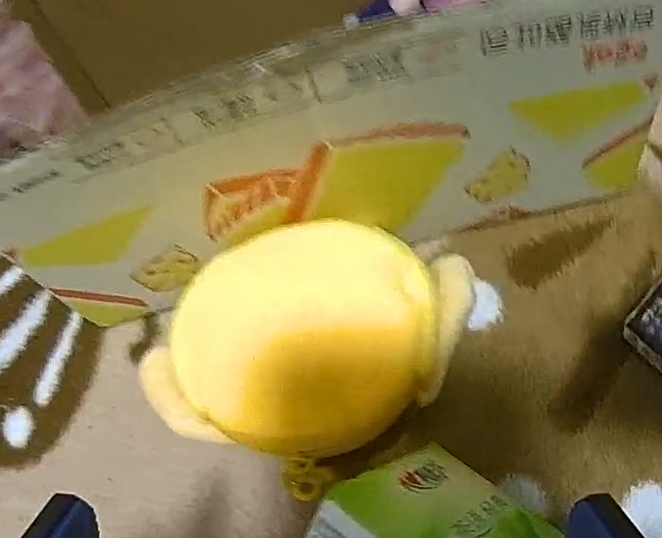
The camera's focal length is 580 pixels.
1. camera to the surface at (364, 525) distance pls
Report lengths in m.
0.133m
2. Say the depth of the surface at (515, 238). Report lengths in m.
0.224m
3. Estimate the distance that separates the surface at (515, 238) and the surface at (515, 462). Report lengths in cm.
8.9cm
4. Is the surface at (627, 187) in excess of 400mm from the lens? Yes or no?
no
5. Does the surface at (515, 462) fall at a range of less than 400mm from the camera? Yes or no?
yes
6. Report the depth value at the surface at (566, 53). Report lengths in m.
0.152m
